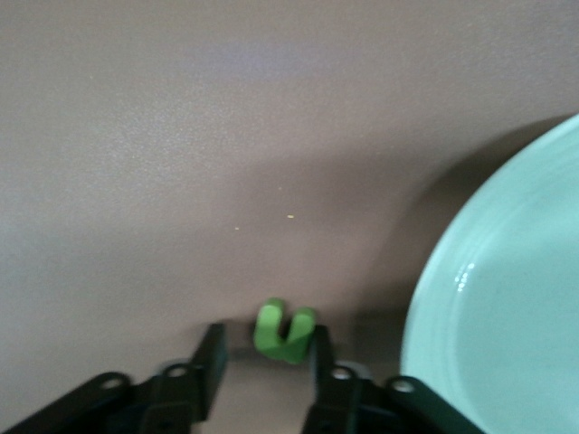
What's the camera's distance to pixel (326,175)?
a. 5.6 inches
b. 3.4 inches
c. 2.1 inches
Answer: a. 5.6 inches
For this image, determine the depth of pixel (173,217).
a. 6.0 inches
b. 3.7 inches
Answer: a. 6.0 inches
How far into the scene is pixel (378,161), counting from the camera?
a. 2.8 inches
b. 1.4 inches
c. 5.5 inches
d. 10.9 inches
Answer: c. 5.5 inches
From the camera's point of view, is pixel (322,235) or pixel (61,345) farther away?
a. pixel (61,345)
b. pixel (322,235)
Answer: a. pixel (61,345)
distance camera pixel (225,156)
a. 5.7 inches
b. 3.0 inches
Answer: a. 5.7 inches
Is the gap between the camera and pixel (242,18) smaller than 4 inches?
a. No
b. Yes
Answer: a. No
